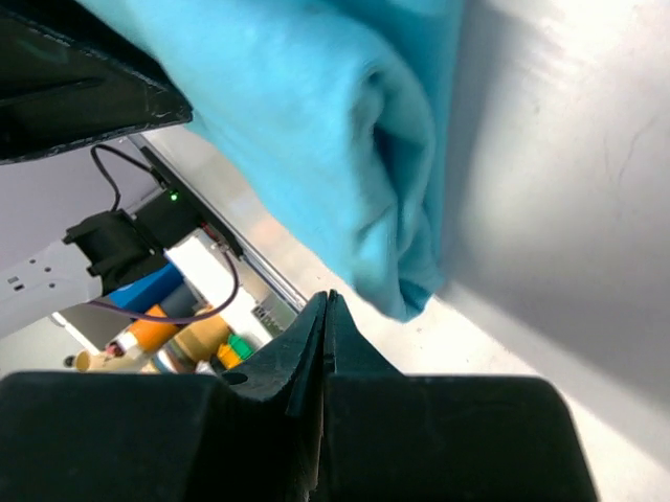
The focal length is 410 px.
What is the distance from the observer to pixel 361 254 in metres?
0.112

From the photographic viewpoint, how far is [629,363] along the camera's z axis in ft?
0.299

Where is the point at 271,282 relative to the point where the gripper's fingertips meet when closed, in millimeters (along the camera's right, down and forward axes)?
(-81, 22, 344)

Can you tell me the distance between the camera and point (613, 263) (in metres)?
0.075

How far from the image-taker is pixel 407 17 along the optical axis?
0.070m

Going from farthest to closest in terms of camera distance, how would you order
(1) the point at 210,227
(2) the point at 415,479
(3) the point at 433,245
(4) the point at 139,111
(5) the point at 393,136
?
(1) the point at 210,227
(4) the point at 139,111
(3) the point at 433,245
(5) the point at 393,136
(2) the point at 415,479

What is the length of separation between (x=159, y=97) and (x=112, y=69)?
0.063 feet

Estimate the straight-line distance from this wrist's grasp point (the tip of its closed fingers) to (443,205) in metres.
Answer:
0.062

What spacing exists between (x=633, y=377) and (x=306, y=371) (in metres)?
0.076

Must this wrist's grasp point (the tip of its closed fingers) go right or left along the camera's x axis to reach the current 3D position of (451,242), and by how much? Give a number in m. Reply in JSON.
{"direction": "right", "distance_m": 0.035}

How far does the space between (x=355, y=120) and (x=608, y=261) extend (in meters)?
0.054

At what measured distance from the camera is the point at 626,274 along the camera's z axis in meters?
0.074

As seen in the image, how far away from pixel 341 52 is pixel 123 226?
48.5 cm

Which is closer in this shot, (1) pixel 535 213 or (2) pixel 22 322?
(1) pixel 535 213

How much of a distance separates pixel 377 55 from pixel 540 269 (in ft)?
0.192

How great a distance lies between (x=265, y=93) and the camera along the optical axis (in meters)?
0.089

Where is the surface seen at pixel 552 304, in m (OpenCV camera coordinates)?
(0.050, 0.013, 0.098)

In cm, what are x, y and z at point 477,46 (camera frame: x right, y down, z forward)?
(2.2, -3.3, 6.6)

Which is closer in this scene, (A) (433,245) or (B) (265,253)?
(A) (433,245)

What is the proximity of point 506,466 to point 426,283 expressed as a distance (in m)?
0.105

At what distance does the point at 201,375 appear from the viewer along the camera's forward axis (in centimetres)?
3.4

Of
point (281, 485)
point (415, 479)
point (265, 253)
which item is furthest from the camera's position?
point (265, 253)

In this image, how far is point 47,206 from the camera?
0.689 m

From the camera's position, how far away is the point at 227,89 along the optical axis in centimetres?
10.1

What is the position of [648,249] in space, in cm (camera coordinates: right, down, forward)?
(5.0, 0.0, 6.7)

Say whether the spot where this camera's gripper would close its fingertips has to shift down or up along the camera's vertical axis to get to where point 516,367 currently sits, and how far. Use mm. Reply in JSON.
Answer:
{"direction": "down", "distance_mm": 22}

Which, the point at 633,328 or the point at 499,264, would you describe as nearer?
the point at 633,328
